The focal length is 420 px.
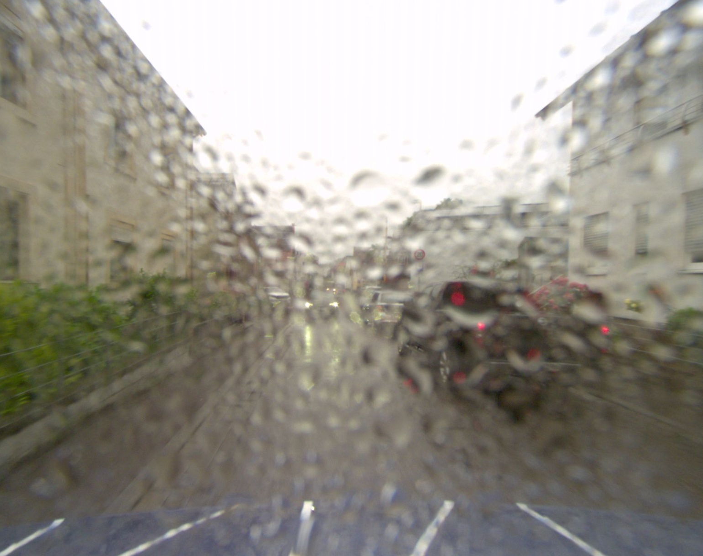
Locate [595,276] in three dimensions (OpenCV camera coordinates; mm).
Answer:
(5978, -12, 11174)

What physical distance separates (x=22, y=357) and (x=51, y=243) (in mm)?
3886

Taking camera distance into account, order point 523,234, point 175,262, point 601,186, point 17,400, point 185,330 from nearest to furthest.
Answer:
point 17,400, point 185,330, point 601,186, point 175,262, point 523,234

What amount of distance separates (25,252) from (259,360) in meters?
4.91

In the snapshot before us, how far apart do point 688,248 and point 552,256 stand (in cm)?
596

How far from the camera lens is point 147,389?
547 cm

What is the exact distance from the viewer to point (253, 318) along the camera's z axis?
1774cm

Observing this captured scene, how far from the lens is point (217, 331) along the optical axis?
33.1 feet

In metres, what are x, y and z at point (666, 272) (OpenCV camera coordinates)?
(5.99, -0.08, 8.80)

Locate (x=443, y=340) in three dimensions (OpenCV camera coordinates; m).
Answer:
(1.33, 0.95, 6.46)

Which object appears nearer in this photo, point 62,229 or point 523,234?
point 62,229

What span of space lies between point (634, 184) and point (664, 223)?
4.20ft

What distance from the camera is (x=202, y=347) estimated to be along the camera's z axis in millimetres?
8777

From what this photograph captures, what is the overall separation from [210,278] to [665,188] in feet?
48.9

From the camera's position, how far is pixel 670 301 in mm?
8696

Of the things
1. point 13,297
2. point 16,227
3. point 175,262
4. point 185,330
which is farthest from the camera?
point 175,262

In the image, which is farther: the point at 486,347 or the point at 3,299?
the point at 486,347

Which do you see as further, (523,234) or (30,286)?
(523,234)

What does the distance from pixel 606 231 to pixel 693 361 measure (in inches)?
185

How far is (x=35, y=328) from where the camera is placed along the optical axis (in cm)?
360

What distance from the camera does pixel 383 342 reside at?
14582 mm

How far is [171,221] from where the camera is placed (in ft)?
38.8

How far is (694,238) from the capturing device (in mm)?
8277
